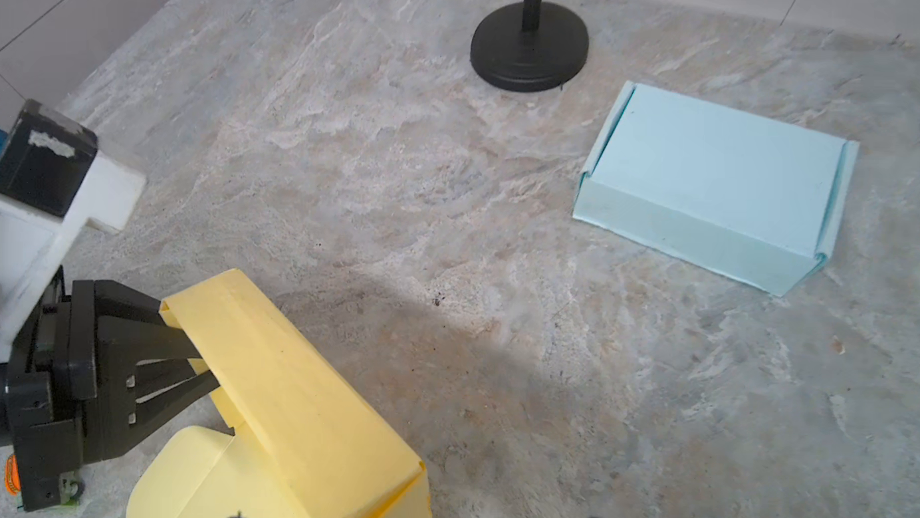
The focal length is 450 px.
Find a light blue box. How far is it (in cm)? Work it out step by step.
Position in the image: (717, 184)
Edge pixels: (693, 262), (735, 109)
Size in pixels = sqrt((735 - 693)^2 + (262 - 109)^2) = 159 px
True size ≈ 11.4 cm
Depth = focal length * true size / size in pixels = 450 * 11.4 / 159 = 32.3 cm
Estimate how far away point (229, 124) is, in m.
0.48
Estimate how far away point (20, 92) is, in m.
0.56
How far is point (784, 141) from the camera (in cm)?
31.8
